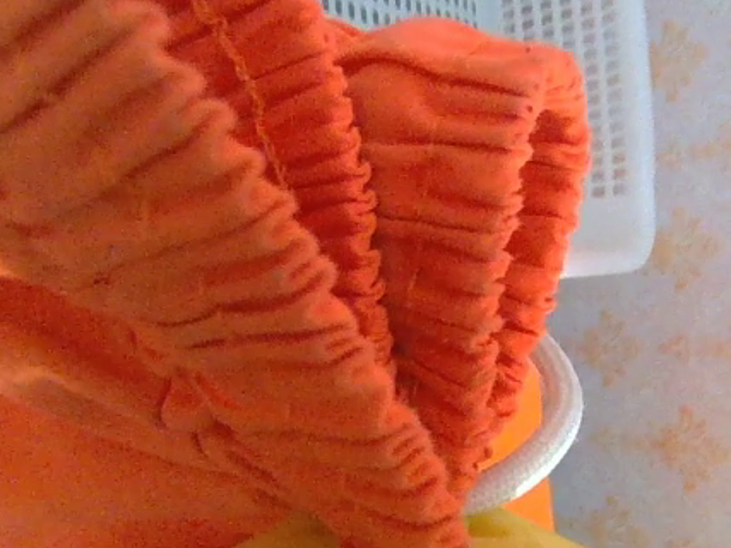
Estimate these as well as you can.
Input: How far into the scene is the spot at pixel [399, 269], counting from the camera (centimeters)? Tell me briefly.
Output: Around 7.3 cm.
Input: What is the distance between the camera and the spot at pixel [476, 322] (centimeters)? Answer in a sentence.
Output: I'd say 6.9 cm.
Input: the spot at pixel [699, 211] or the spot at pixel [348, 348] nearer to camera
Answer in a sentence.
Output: The spot at pixel [348, 348] is the nearer one.
